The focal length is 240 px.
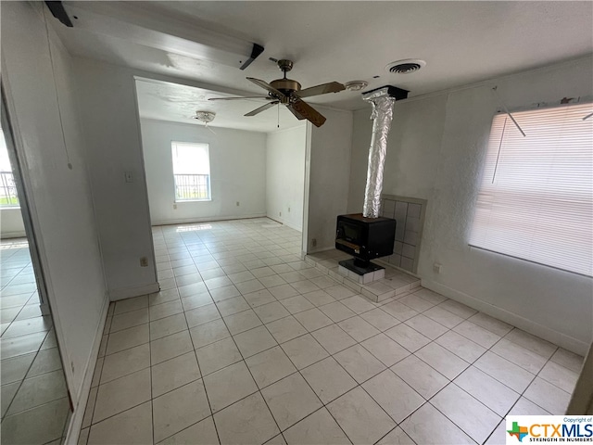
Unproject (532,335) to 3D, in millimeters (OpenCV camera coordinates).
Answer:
(2187, 1044, 2191)

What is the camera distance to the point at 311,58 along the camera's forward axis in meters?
1.96

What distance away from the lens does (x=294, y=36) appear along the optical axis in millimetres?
1634

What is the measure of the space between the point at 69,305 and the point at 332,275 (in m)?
2.59

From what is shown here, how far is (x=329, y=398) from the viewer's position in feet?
5.02

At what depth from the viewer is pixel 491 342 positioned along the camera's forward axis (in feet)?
6.86

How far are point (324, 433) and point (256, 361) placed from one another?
68cm

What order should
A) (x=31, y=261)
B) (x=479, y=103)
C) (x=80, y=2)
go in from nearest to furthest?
(x=31, y=261)
(x=80, y=2)
(x=479, y=103)

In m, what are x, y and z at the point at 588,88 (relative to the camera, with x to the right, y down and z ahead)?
(2.22, -1.02, 1.80)

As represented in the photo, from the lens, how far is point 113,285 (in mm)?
2508

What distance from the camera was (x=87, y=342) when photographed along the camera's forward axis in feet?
5.38

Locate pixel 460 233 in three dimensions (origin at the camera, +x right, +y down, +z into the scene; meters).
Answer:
(1.82, 0.12, 2.62)

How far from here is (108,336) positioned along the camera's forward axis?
2010 mm

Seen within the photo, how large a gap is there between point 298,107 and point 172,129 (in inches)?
175

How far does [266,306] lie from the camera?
252 cm

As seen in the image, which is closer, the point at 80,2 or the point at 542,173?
the point at 80,2

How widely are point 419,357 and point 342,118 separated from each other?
10.9 ft

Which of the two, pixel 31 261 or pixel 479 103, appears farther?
pixel 479 103

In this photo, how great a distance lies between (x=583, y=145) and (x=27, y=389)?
3841 millimetres

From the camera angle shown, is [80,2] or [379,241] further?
[379,241]

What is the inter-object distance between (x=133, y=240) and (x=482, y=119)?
12.5 feet

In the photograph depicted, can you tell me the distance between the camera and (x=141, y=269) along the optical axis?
2.63 metres

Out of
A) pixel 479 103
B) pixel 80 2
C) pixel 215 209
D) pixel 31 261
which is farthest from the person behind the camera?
pixel 215 209
